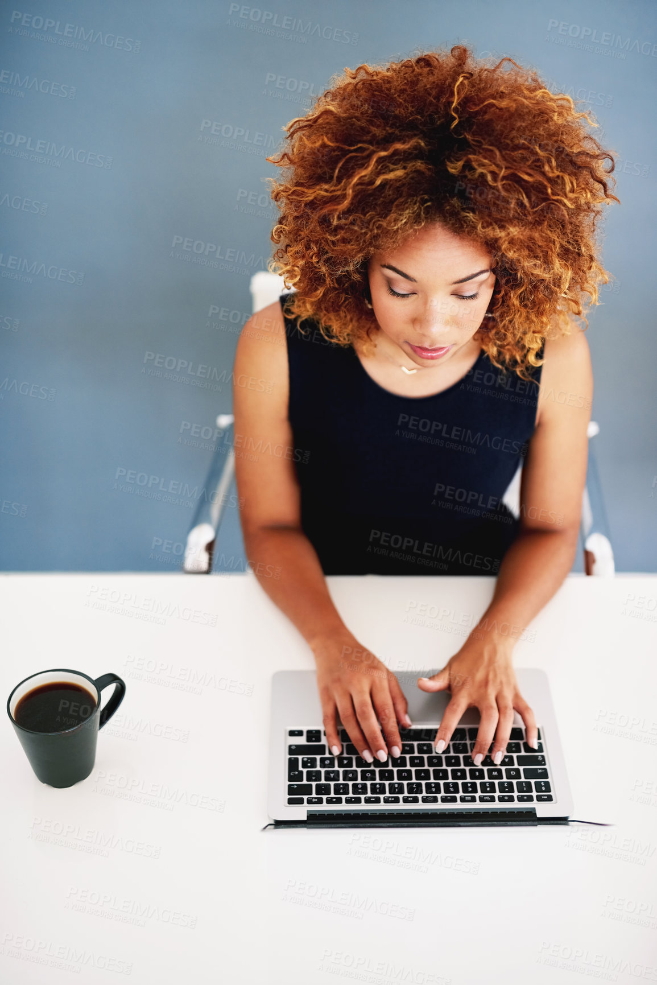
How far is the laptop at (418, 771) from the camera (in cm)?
92.6
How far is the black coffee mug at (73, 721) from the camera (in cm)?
89.5
